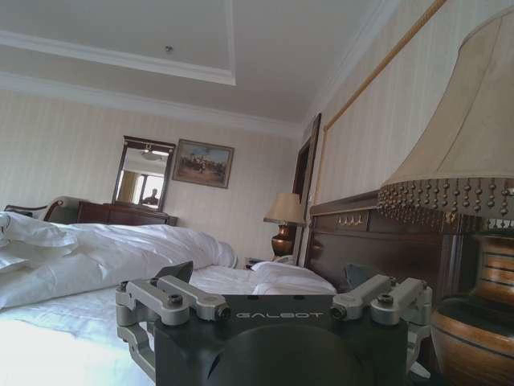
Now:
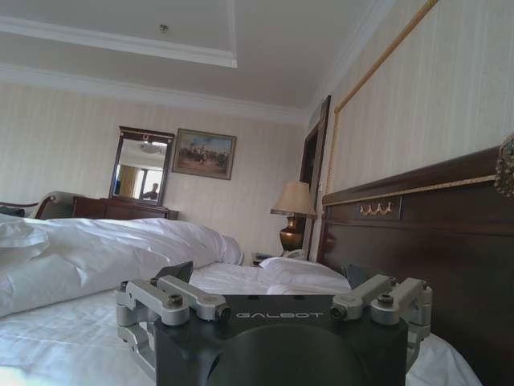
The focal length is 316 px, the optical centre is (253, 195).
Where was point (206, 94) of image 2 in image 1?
[207, 107]
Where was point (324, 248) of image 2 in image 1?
[311, 255]
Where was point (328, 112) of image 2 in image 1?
[319, 129]
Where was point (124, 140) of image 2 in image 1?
[128, 149]
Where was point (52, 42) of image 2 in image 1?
[65, 58]
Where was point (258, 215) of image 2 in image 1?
[252, 222]
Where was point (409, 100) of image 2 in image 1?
[380, 129]
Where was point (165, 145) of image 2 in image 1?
[167, 155]
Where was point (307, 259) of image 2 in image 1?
[297, 264]
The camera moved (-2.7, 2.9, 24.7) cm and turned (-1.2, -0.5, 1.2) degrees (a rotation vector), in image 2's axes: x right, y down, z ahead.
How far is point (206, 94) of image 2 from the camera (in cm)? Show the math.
Same point in image 1: (207, 107)
Lens distortion: small
Corrected for the turn = (207, 107) rotated by (1.2, 0.5, -1.2) degrees = (208, 101)
Disparity in y = 101 − 94 = 7 px, too small to triangulate
Estimated depth ≈ 424.9 cm
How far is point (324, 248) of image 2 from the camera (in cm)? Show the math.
Same point in image 1: (311, 255)
Lens distortion: small
Corrected for the turn = (311, 255) rotated by (1.2, 0.5, -1.2) degrees = (315, 247)
Disparity in x = 315 − 324 = -9 px, too small to triangulate
Estimated depth ≈ 236.6 cm
